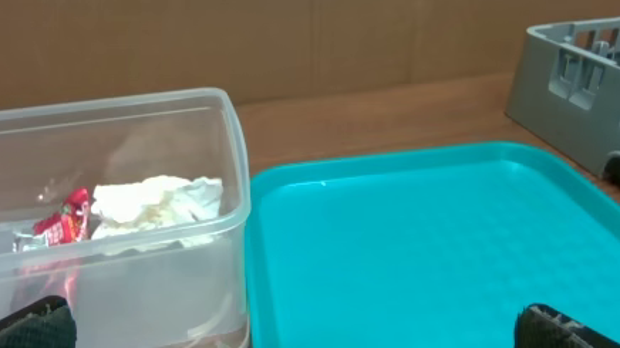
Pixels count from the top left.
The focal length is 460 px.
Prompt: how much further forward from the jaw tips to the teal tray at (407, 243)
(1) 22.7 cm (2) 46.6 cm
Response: (1) 22.7 cm

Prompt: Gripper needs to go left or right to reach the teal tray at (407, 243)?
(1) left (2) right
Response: (2) right

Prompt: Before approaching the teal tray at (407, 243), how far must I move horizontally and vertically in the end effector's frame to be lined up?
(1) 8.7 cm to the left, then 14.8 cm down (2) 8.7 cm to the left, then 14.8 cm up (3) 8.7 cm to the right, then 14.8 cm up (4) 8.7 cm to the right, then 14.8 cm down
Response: (4) 8.7 cm to the right, then 14.8 cm down

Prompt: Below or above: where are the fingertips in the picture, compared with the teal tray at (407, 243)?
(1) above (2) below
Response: (2) below

